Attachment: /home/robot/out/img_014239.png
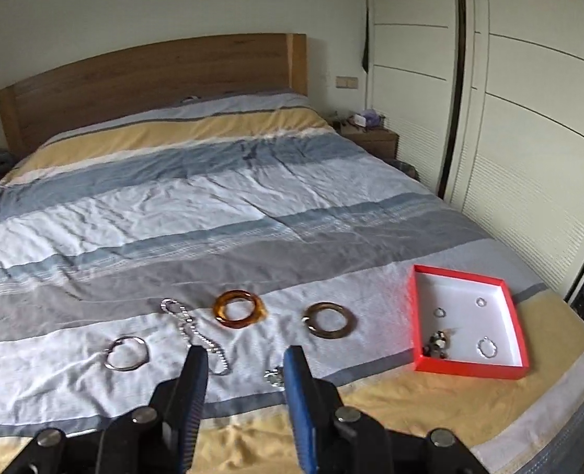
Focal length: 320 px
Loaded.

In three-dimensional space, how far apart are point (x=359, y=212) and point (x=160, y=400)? Roughly 76.0 cm
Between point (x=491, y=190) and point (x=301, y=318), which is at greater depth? Point (x=491, y=190)
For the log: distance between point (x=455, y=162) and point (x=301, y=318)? Roughly 145.2 cm
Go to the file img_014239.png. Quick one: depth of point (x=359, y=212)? Roughly 80.1 cm
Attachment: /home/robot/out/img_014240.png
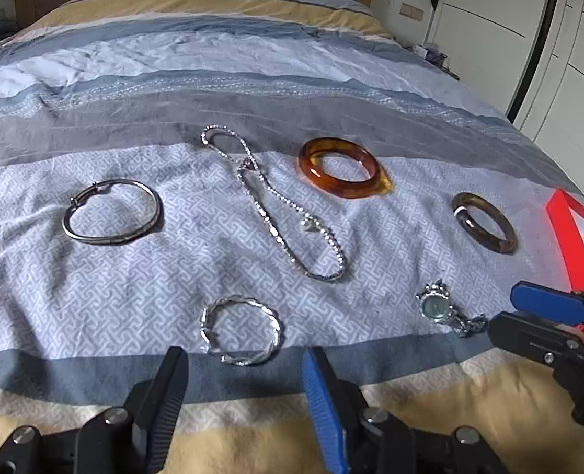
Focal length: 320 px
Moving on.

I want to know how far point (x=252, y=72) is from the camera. Roughly 45.0 cm
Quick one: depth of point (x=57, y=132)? Roughly 25.2 cm
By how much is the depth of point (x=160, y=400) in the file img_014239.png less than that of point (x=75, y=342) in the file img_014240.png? 4.4 cm
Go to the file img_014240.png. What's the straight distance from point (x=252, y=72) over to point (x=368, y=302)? Roughly 40.8 cm
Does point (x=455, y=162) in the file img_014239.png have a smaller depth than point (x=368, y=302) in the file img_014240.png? No
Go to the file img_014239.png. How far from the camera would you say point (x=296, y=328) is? Roughly 47.8 cm
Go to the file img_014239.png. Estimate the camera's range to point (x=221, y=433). Roughly 32.6 cm
